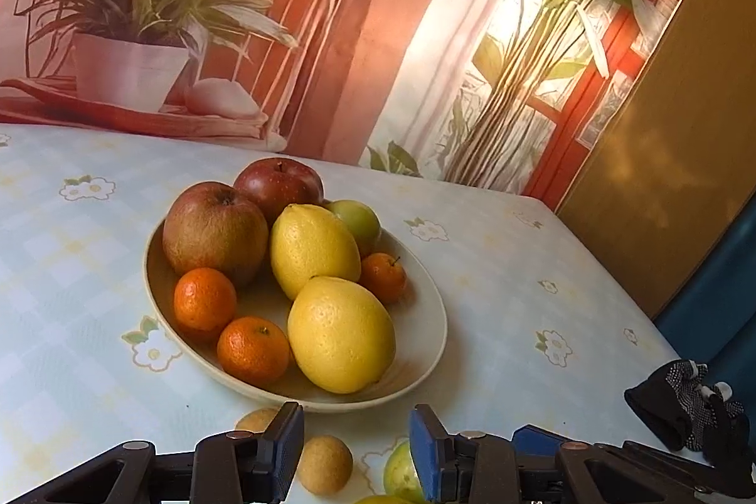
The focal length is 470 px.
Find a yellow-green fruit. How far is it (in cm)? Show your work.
Position in the image: (341, 335)
Endpoints: (298, 294), (380, 377)
Size in the image = √((380 − 298)² + (377 − 294)²) = 117 px
Physical size ≈ 5.9 cm
Distance from the camera = focal length × physical size / size in the image = 470 × 5.9 / 117 = 23.7 cm
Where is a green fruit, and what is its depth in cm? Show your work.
Position in the image: (359, 216)
Endpoints: (342, 199), (375, 244)
Size in the image = √((375 − 342)² + (244 − 199)²) = 56 px
Physical size ≈ 3.9 cm
Distance from the camera = focal length × physical size / size in the image = 470 × 3.9 / 56 = 32.7 cm
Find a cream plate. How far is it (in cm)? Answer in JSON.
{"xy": [418, 316], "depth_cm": 31.9}
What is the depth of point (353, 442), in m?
0.24
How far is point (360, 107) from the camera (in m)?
0.57
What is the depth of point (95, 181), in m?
0.32
